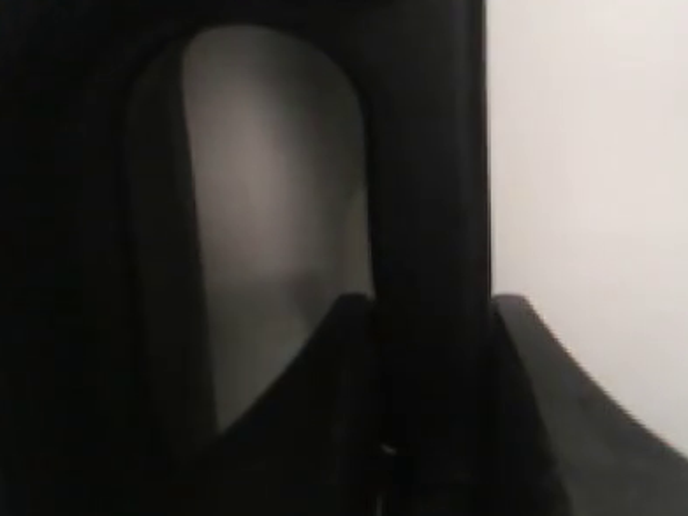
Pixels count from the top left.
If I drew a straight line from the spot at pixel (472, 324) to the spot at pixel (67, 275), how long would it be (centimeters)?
roughly 4.4 cm
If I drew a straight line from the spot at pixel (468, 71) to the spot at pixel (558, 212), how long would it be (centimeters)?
roughly 5.1 cm
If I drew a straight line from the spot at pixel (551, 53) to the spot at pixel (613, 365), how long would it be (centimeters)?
roughly 5.5 cm
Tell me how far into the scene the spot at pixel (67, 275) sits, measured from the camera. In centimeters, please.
It's 9.1 cm away.
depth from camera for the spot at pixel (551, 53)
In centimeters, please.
The depth is 12.6 cm.
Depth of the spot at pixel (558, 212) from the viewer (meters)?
0.136 m or so.
